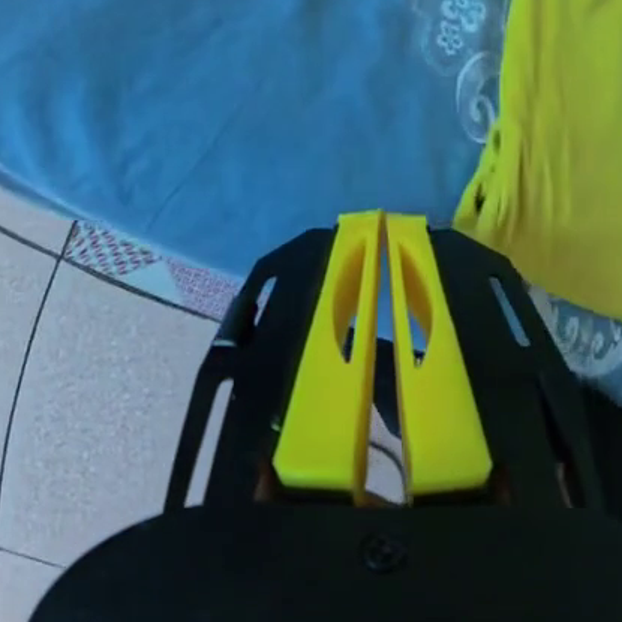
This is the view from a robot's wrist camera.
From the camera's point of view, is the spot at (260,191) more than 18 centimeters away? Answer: yes
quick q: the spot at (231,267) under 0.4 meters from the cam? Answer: yes
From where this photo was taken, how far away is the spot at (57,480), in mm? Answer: Estimated at 916 millimeters.
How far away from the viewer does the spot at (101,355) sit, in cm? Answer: Approximately 91.6 centimeters.
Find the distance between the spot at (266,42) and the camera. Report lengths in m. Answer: Looks like 0.225 meters.
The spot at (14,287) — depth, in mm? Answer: 819 millimeters.
